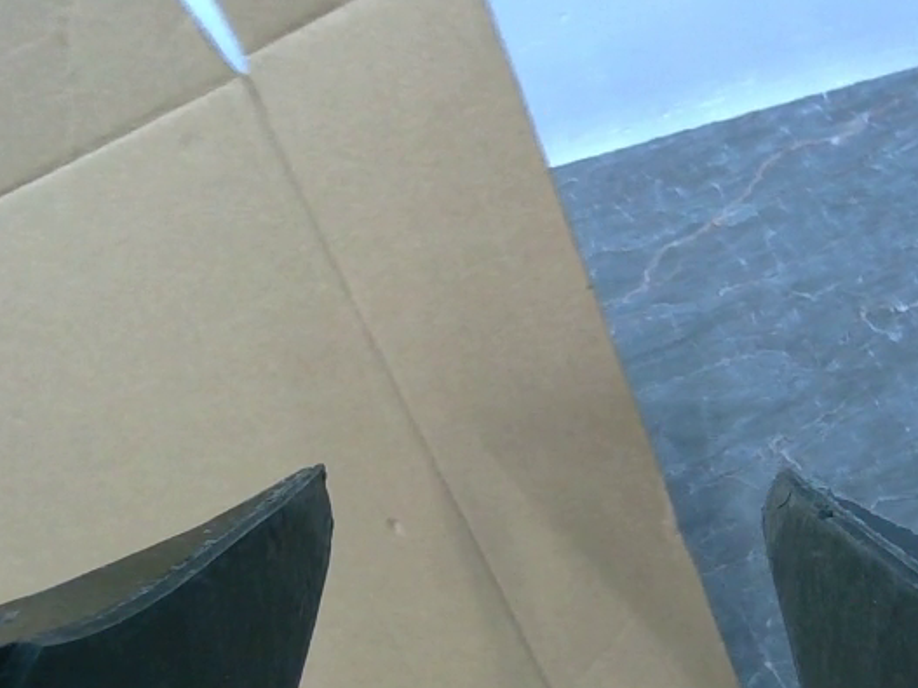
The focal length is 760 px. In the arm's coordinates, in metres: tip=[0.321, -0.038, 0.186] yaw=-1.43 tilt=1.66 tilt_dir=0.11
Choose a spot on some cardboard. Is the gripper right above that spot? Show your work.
Cardboard: pixel (201, 279)
Where the gripper would land: (671, 678)
Gap right in the picture: about -0.082 m
Gap up in the picture: about 0.063 m
Picture right, in the arm's axes = (cos(yaw), sin(yaw)) = (cos(-1.43), sin(-1.43)) = (0.140, -0.990)
Picture up, in the arm's axes = (-sin(yaw), cos(yaw)) = (0.990, 0.140)
Move = gap right * picture right + gap up * picture up = -0.082 * (0.140, -0.990) + 0.063 * (0.990, 0.140) = (0.051, 0.090) m
Target = tip + move = (0.321, -0.038) + (0.051, 0.090) = (0.372, 0.052) m
Length of the move = sqrt(0.051^2 + 0.090^2) = 0.103 m
Lined up (within 0.02 m)? 0.103 >= 0.02, so no
